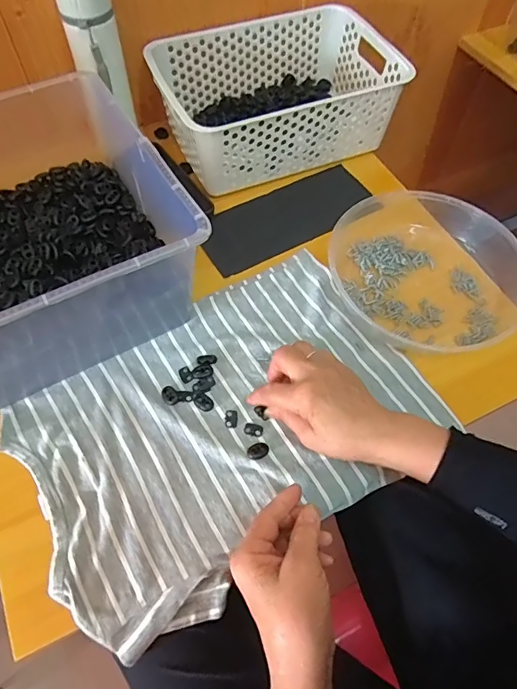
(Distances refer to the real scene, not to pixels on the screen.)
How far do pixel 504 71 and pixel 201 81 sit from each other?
539mm

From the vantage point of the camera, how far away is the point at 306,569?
327mm

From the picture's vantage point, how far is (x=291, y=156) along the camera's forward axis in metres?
0.632

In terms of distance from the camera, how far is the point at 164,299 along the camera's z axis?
528 millimetres

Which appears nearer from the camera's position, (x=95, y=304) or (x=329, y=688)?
(x=329, y=688)

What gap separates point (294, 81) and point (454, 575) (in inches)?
28.32

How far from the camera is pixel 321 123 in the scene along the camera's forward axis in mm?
599

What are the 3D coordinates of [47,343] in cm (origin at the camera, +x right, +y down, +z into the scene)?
(-22.4, -0.1, 49.7)

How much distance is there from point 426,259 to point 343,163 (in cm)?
20.0

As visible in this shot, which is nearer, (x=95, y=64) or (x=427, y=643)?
(x=427, y=643)

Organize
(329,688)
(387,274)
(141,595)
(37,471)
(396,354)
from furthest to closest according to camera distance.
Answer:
(387,274) > (396,354) > (37,471) > (141,595) > (329,688)

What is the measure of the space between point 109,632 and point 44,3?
2.172 ft

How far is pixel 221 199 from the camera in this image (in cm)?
63.2

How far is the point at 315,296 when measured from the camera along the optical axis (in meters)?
0.546

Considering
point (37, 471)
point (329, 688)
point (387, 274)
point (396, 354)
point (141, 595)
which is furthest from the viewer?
point (387, 274)

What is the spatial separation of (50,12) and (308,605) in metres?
0.673

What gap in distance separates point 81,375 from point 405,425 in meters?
0.325

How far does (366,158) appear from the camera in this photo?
684mm

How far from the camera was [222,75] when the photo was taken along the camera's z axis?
69.2 centimetres

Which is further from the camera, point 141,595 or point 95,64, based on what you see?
point 95,64

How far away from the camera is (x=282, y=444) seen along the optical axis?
18.07 inches

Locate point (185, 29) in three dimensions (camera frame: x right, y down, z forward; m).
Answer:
(-0.099, -0.428, 0.638)

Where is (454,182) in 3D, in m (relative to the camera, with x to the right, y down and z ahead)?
(0.476, -0.393, 1.139)
